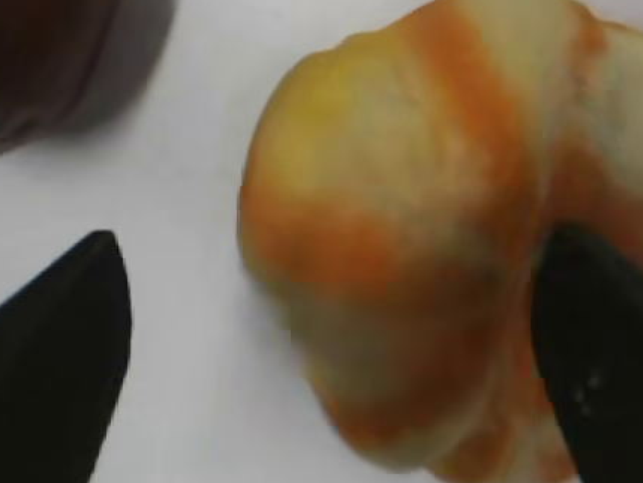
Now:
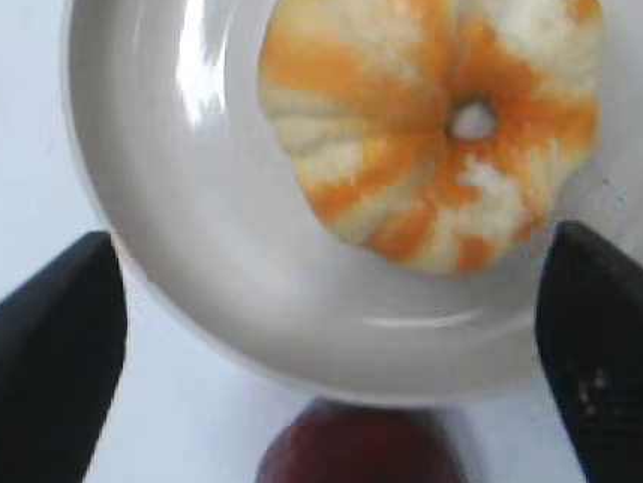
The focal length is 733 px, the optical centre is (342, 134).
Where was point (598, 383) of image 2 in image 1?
on the gripper
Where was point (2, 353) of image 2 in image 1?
on the gripper
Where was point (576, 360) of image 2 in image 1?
on the gripper
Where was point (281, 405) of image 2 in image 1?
out of view
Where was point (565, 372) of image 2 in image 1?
on the gripper
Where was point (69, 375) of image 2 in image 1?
on the gripper
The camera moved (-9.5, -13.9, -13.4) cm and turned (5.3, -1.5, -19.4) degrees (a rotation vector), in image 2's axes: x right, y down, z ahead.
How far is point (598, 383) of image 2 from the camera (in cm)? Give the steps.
Match in image 1: it moves with the camera, so can't triangulate
Depth by eye ≈ 9.9 cm
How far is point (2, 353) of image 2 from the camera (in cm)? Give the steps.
Match in image 1: it moves with the camera, so can't triangulate
Depth by eye ≈ 8.3 cm
